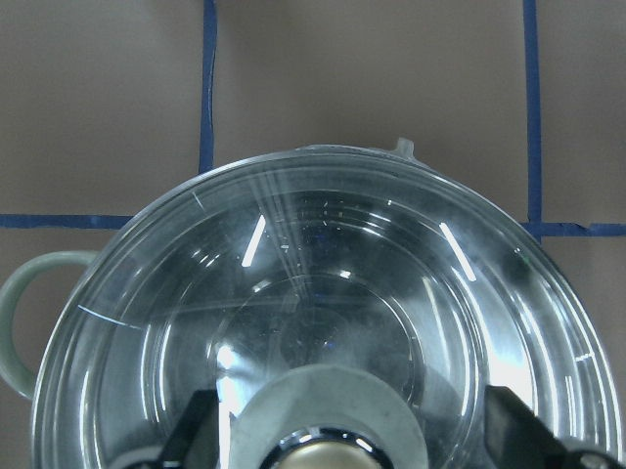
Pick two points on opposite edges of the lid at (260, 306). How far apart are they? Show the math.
Actual size ≈ 21.7 cm
Endpoints: (67, 306), (581, 307)
Apparent size = sqrt((581 - 67)^2 + (307 - 306)^2) = 514 px
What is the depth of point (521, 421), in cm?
12.1
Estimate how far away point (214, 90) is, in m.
0.336
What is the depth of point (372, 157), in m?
0.201
